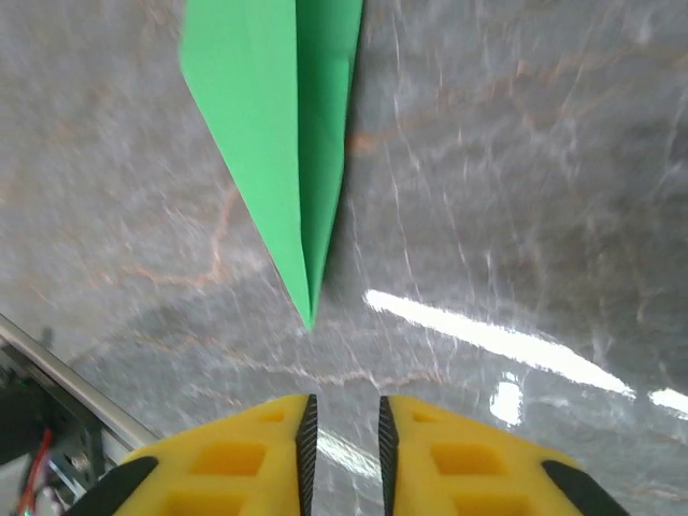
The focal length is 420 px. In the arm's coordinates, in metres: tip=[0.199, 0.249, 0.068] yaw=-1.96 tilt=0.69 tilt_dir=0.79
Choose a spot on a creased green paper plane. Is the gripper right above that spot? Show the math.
Creased green paper plane: pixel (261, 90)
Spot straight below the gripper: (450, 336)
Offset right in the image ≈ -0.073 m
Offset up in the image ≈ 0.080 m
Image right, in the arm's axes = (cos(yaw), sin(yaw)) = (cos(-1.96), sin(-1.96)) = (-0.379, -0.925)
Image up, in the arm's axes = (-sin(yaw), cos(yaw)) = (0.925, -0.379)
Move = offset right · image right + offset up · image up = -0.073 · (-0.379, -0.925) + 0.080 · (0.925, -0.379) = (0.102, 0.037) m
Goal = tip + move = (0.199, 0.249) + (0.102, 0.037) = (0.301, 0.286) m
Distance to move = √(0.102² + 0.037²) = 0.109 m
Lined up (within 0.02 m)? 0.109 ≥ 0.02, so no
